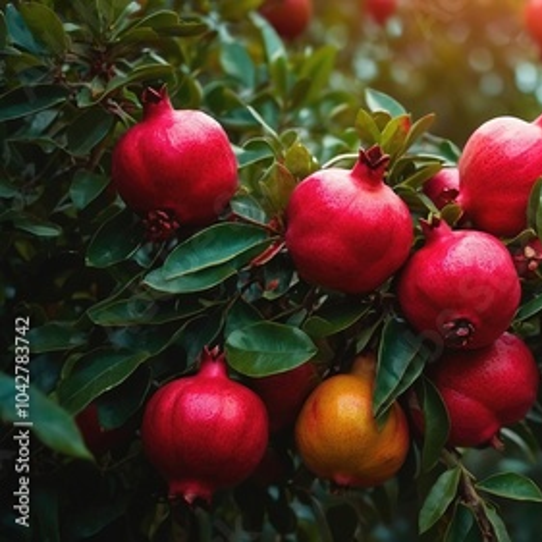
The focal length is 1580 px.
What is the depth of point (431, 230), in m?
1.112
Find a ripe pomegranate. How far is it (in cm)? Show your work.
Pixel: (205, 431)
Edge pixels: (186, 500), (222, 355)
Apparent span = sqrt((222 - 186)**2 + (500 - 355)**2) = 149 px
Actual span ~ 10.1 cm
Distance = focal length * actual span / apparent span = 1580 * 10.1 / 149 = 107.1 cm
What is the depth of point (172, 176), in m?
1.107
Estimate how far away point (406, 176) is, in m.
1.189
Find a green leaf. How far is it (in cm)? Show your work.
Pixel: (398, 363)
Edge pixels: (382, 415), (407, 325)
Apparent span = sqrt((407 - 382)**2 + (415 - 325)**2) = 93 px
Actual span ~ 6.6 cm
Distance = focal length * actual span / apparent span = 1580 * 6.6 / 93 = 112.1 cm
